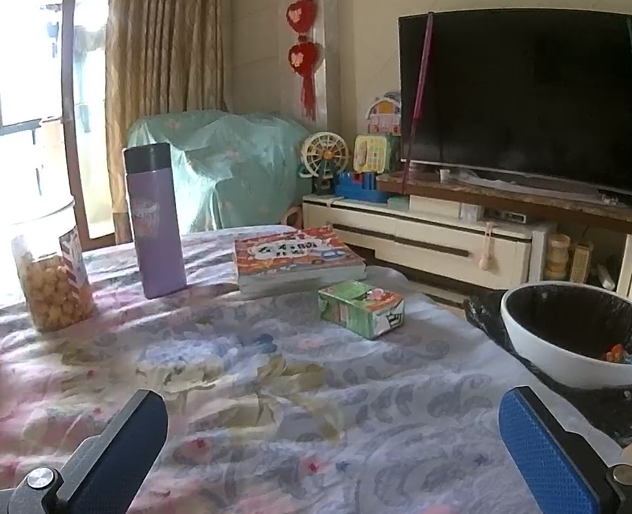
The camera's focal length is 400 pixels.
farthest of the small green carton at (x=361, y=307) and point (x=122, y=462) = the small green carton at (x=361, y=307)
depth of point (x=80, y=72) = 2208 millimeters
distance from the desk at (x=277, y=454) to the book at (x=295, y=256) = 319 millimeters
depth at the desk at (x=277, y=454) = 239 millimeters
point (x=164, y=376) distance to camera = 322 millimeters
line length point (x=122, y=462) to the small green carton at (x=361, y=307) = 316 millimeters
